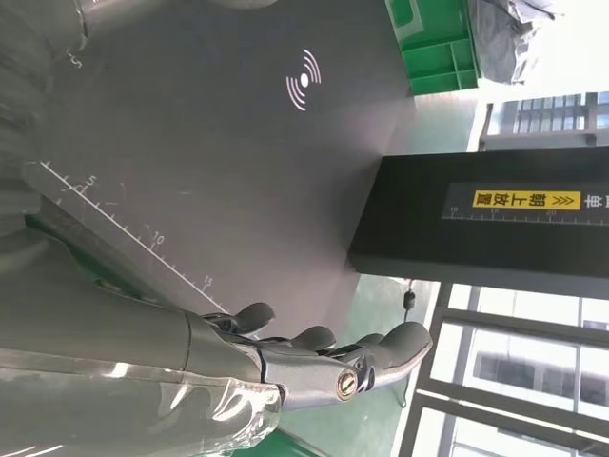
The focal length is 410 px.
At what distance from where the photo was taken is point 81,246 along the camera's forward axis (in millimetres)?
176

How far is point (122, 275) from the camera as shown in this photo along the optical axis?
0.192 metres

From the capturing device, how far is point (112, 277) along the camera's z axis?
0.620 ft

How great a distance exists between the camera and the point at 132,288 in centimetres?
19.7

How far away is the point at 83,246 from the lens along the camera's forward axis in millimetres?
177

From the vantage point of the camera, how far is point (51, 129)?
163mm
